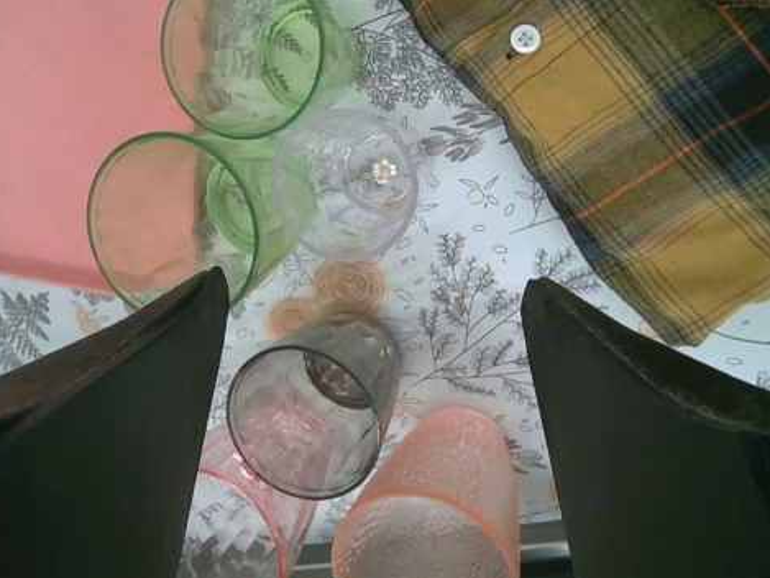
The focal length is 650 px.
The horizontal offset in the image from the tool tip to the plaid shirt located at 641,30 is 10.5 centimeters to the right.
